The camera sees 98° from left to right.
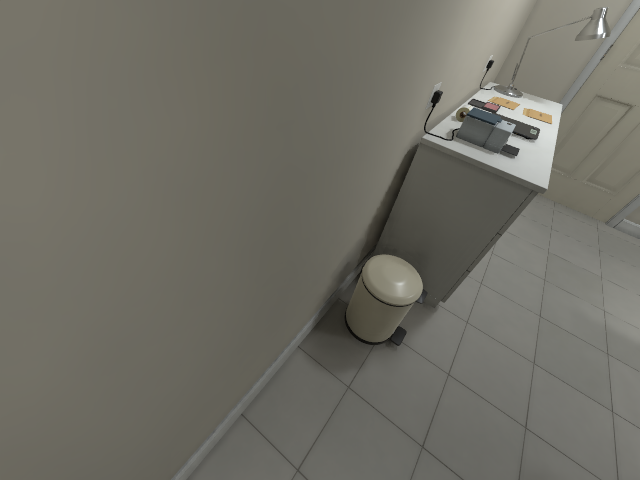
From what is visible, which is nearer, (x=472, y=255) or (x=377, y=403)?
(x=377, y=403)

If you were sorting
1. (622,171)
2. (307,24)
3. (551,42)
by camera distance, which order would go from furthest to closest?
1. (622,171)
2. (551,42)
3. (307,24)

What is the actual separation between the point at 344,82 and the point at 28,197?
45.8cm

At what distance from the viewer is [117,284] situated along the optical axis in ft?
1.06

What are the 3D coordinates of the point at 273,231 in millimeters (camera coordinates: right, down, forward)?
(-93, -17, 560)

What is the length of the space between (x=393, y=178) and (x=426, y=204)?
192 millimetres

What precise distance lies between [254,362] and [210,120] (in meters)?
0.79

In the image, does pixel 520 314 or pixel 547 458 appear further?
pixel 520 314

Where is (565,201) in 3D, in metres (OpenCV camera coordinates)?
(2.138, -0.335, 2.441)

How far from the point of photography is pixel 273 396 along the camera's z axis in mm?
1097

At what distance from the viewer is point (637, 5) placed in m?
1.71

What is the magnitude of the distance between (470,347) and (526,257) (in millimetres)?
949

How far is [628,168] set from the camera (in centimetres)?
211.0

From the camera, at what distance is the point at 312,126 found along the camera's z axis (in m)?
0.48

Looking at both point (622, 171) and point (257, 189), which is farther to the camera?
point (622, 171)

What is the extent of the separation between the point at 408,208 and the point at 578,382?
45.56 inches

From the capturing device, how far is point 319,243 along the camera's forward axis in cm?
82.4

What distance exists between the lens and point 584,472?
3.510 feet

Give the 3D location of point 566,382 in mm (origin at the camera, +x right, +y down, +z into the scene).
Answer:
(1157, 669, 1316)

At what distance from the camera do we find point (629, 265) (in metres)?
2.01

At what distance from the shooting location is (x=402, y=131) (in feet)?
3.05

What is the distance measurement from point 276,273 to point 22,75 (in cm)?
53.9

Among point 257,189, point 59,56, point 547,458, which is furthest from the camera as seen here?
point 547,458
